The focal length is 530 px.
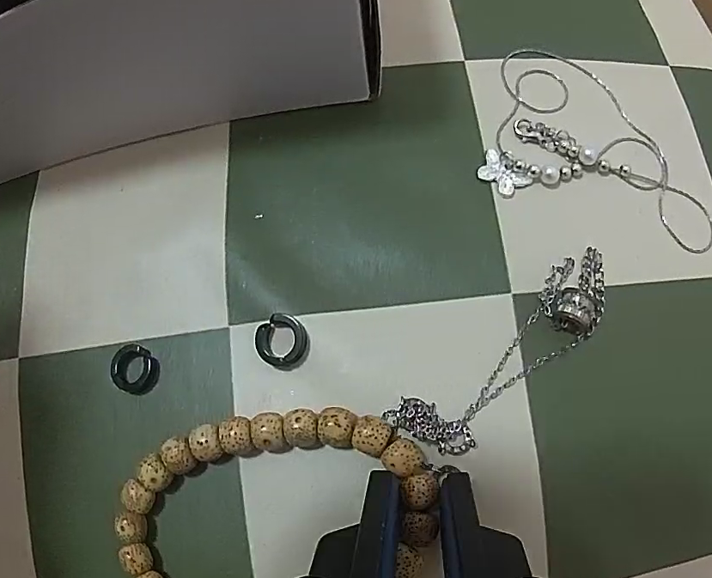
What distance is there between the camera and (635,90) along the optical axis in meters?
0.153

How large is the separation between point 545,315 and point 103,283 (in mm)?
129

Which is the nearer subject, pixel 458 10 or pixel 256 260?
pixel 256 260

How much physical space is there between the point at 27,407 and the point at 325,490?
10.0cm

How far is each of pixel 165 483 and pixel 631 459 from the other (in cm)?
12.4

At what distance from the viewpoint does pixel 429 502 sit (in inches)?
4.70

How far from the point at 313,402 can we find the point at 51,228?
0.109m

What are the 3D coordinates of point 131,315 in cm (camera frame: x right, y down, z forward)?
(-6.6, 0.6, 14.6)

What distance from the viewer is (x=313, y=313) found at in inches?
5.52

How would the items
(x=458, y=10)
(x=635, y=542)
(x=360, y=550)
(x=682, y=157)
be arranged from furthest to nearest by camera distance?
(x=458, y=10) → (x=682, y=157) → (x=635, y=542) → (x=360, y=550)

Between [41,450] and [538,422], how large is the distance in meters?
0.146

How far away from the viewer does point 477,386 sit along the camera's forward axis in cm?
13.0

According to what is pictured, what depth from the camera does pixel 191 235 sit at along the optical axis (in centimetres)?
15.1

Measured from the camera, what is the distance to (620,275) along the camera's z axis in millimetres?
135

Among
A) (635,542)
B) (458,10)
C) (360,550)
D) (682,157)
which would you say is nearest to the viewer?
(360,550)

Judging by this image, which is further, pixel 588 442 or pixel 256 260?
pixel 256 260

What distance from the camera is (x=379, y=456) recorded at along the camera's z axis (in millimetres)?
126

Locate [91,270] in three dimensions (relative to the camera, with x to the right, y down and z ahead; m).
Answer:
(-0.083, -0.008, 0.152)

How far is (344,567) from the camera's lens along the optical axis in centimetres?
8.5

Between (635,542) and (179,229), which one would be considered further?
(179,229)

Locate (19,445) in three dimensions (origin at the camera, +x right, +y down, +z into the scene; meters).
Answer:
(-0.109, 0.045, 0.138)

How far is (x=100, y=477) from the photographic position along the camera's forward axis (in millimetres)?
133

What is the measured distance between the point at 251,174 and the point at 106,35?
6.1 cm
